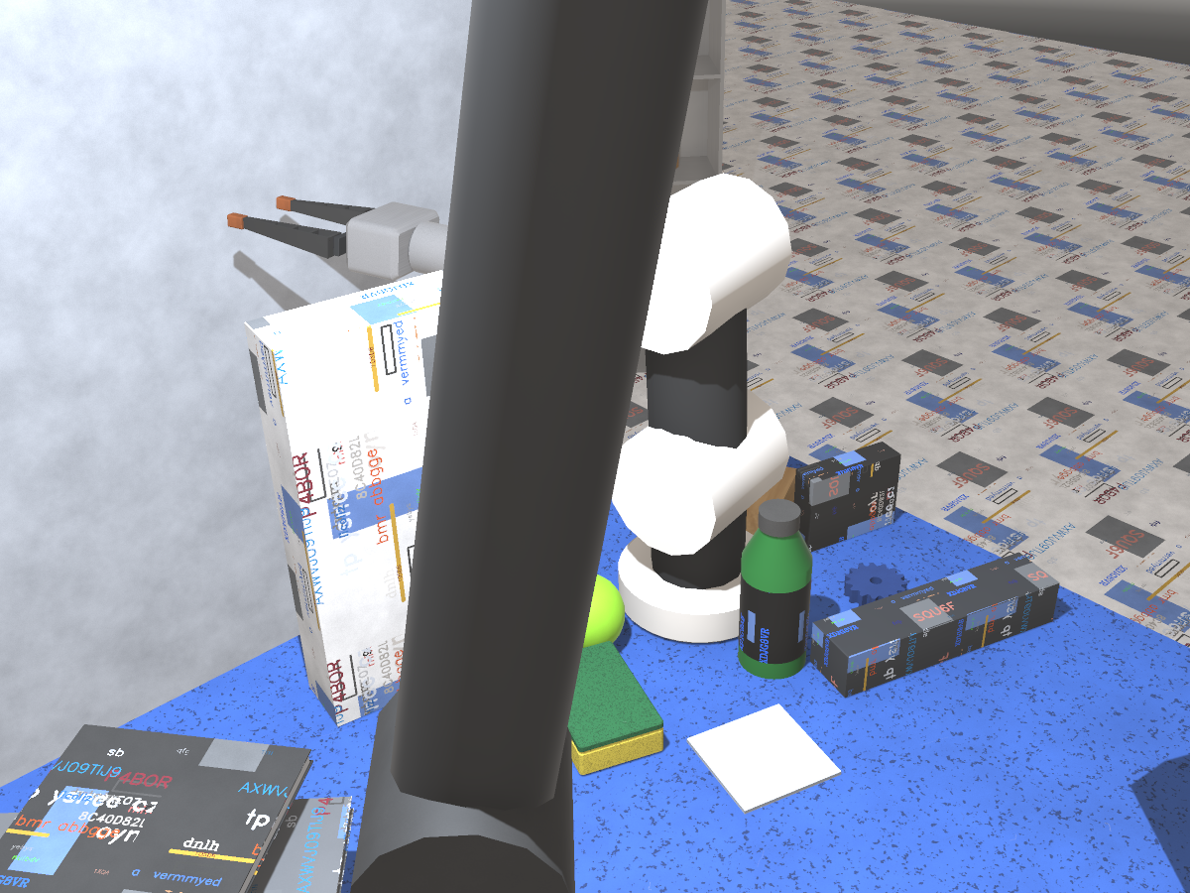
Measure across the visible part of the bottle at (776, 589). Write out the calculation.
Real span ~ 5.1 cm
Endpoints: (740, 587), (811, 591)
Span in the image = sqrt((811 - 740)**2 + (591 - 587)**2) = 71 px
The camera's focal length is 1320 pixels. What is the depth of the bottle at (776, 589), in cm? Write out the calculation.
Distance from the camera = focal length * real span / span in the image = 1320 * 5.1 / 71 = 94.8 cm
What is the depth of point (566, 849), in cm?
58.8
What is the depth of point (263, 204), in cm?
128.0
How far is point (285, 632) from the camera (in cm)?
150.0
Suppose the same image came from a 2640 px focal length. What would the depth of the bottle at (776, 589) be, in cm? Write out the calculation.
Distance from the camera = focal length * real span / span in the image = 2640 * 5.1 / 71 = 189.6 cm
